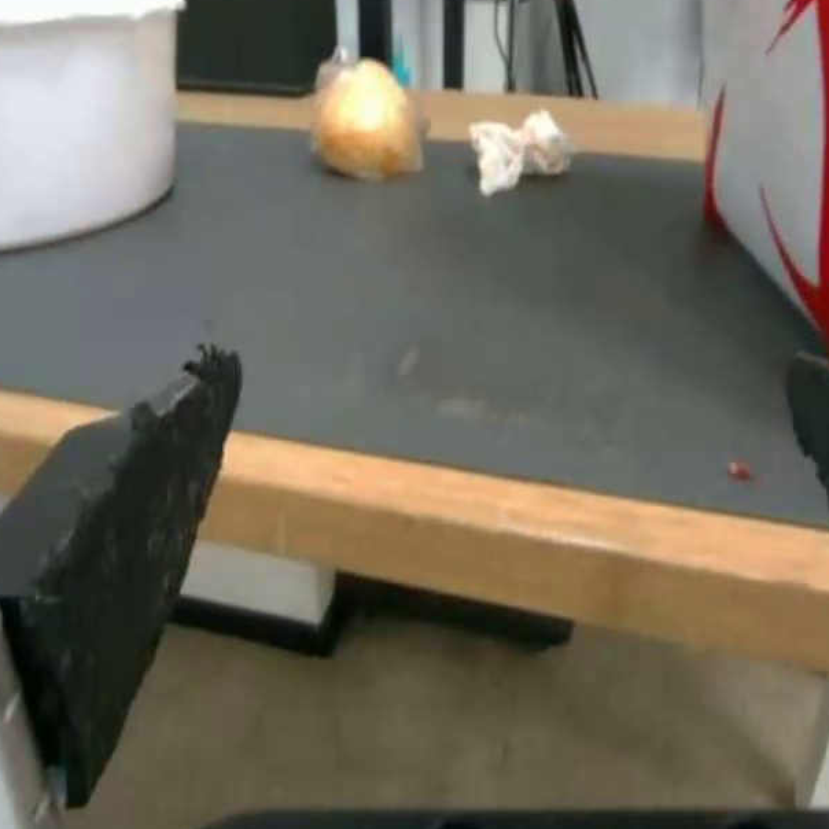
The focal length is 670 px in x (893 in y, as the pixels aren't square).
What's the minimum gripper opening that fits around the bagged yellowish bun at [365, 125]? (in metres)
0.074 metres
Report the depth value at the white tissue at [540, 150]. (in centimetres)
49.2 centimetres
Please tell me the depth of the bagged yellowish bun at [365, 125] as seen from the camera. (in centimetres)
47.2 centimetres
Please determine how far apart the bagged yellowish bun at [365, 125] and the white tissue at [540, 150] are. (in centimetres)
12.7 centimetres
